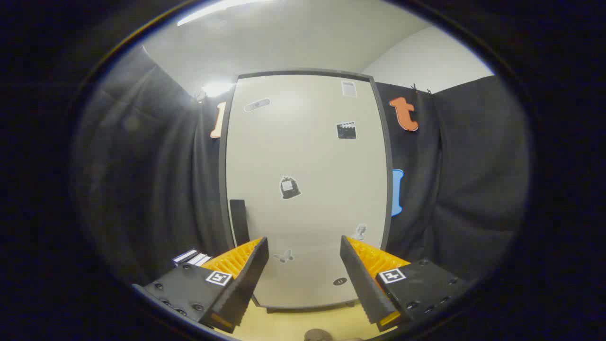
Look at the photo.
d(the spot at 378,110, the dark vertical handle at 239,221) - 408 mm
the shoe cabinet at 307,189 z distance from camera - 290 mm
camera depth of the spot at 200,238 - 753 mm
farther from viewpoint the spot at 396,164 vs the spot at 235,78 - the spot at 396,164
